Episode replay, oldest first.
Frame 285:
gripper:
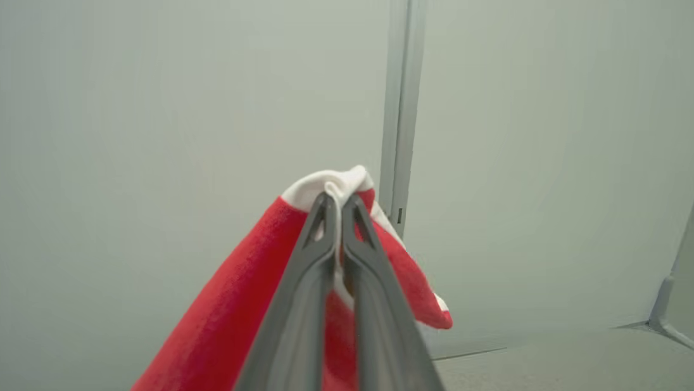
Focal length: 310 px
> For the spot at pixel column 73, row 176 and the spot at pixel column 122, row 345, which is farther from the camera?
The spot at pixel column 122, row 345
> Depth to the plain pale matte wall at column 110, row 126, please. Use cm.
45.7 cm
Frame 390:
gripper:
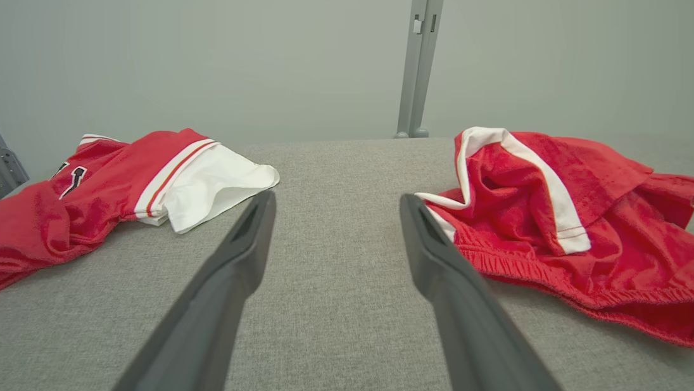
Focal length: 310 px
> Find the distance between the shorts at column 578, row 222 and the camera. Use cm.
22.9 cm
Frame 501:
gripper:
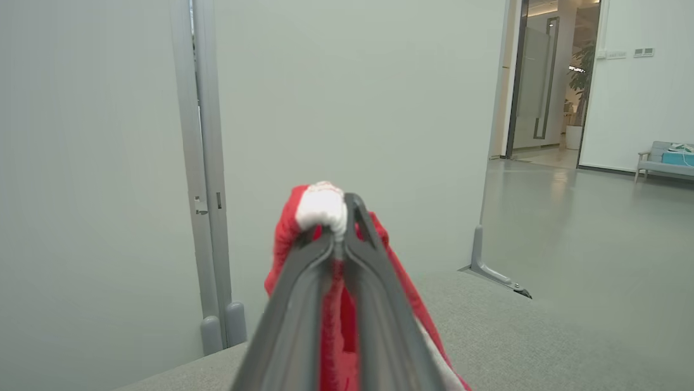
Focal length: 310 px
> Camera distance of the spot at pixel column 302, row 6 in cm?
61.7 cm
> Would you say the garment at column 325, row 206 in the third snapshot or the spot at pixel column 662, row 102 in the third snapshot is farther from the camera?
The spot at pixel column 662, row 102 in the third snapshot
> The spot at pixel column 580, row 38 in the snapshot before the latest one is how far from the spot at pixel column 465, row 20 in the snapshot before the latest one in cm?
28.6 cm
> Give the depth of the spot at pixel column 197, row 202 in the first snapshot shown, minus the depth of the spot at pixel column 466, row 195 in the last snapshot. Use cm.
-59.4 cm
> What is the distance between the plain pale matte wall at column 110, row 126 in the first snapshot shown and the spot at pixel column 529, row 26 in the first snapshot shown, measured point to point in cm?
80.7 cm
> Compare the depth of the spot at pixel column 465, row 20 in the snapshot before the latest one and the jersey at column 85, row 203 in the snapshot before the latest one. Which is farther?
The spot at pixel column 465, row 20 in the snapshot before the latest one
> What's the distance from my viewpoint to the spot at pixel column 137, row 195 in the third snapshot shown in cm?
50.4 cm
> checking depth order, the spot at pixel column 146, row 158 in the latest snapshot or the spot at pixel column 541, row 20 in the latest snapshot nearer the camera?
The spot at pixel column 146, row 158 in the latest snapshot
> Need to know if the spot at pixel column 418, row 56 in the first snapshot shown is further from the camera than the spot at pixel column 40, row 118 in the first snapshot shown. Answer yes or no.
Yes
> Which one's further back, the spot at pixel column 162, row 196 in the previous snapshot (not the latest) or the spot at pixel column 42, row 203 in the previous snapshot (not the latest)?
The spot at pixel column 162, row 196 in the previous snapshot (not the latest)
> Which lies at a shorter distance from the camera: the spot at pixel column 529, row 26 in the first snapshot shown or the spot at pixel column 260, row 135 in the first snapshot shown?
The spot at pixel column 260, row 135 in the first snapshot shown
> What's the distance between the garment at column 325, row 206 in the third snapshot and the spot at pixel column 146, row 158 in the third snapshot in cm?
54.1 cm
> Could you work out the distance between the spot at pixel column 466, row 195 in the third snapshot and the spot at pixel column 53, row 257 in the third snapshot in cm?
112.3 cm
